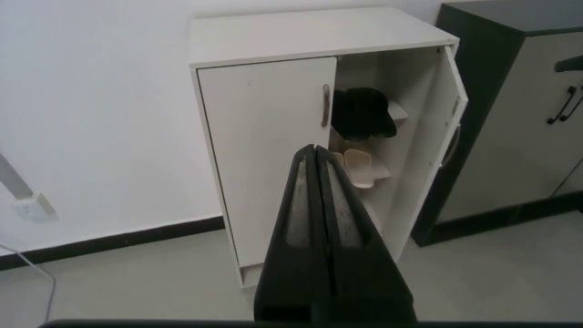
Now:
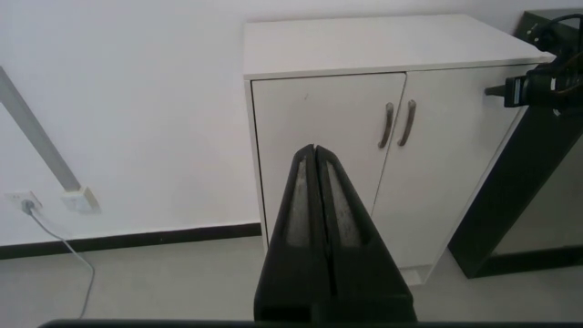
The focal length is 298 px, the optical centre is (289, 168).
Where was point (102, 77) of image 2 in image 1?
[48, 78]
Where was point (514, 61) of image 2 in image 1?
[426, 44]
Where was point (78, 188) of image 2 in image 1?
[31, 194]
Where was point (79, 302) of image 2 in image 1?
[41, 313]
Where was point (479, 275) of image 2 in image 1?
[429, 243]
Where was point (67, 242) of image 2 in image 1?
[23, 254]
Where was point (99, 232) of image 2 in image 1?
[57, 240]
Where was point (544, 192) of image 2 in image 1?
[471, 160]
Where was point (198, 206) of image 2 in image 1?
[160, 204]
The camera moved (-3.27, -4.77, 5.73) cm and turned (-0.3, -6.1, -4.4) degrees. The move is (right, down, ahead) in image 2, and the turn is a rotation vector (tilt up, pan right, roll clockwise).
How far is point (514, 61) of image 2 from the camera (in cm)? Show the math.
In image 1: (426, 44)
Lens distortion: small
Without the rotation = (426, 44) rotated by (0.3, 6.1, 4.4) degrees = (477, 48)
Parallax in x = 477 − 514 = -37 px
Pixels from centre = 477 − 289 = 188 px
Depth = (focal length × move right − pixels from centre × move ahead) / parallax = (298 × (-3.27) − 188 × 5.73) / (-37) = (-974.46 − 1077.24) / (-37) = -2051.7 / (-37) = 55.5 cm
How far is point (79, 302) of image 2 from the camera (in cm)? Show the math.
In image 1: (41, 313)
Lens distortion: small
Without the rotation = (41, 313) rotated by (0.3, 6.1, 4.4) degrees = (82, 283)
Parallax in y = 283 − 302 = -19 px
Pixels from centre = 283 − 168 = 115 px
Depth = (focal length × move down − pixels from centre × move ahead) / parallax = (298 × (-4.77) − 115 × 5.73) / (-19) = (-1421.46 − 658.95) / (-19) = -2080.41 / (-19) = 109.5 cm
